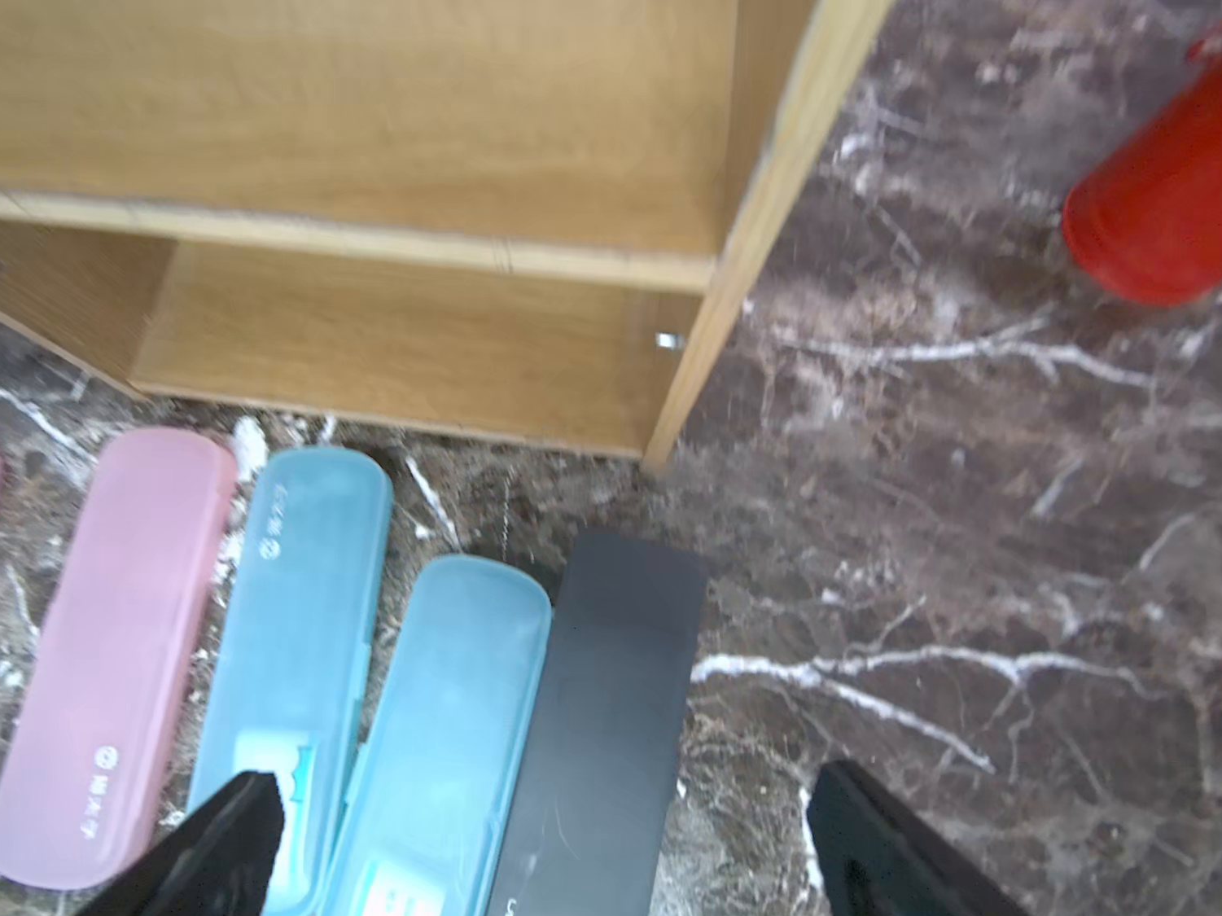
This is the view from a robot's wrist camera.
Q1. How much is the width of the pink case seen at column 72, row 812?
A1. About 0.082 meters

